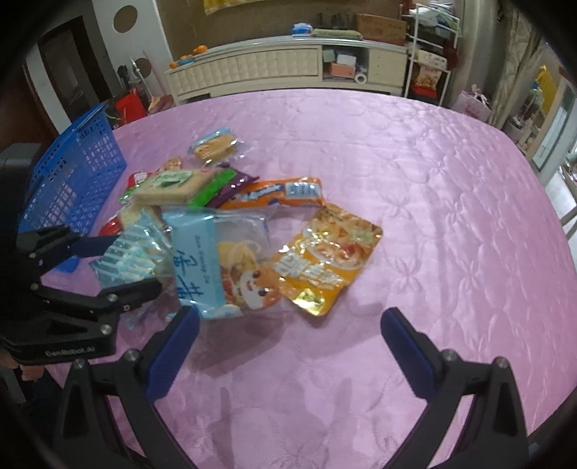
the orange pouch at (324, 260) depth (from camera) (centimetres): 17
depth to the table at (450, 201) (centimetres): 20
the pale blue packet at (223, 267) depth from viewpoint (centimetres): 14
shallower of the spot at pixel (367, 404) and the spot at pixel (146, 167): spot at pixel (367, 404)
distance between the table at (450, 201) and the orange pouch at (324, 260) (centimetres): 17
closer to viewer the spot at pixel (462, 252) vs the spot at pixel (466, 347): spot at pixel (466, 347)
